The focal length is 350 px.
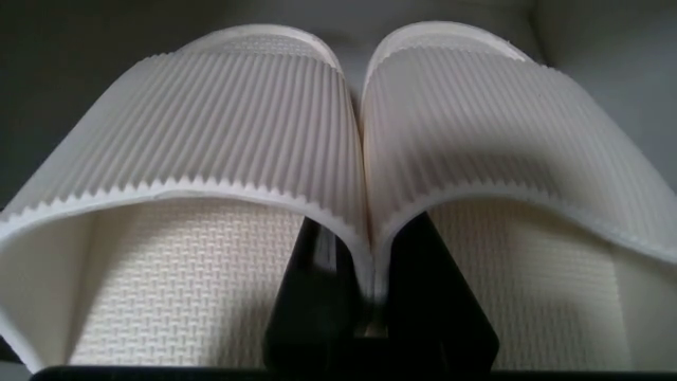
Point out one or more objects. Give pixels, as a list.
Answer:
- white slippers [243,138]

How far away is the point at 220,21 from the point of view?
10.11 inches

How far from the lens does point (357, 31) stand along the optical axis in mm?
248

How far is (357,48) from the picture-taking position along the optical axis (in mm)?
244

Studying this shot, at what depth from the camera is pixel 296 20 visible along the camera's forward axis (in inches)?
10.14
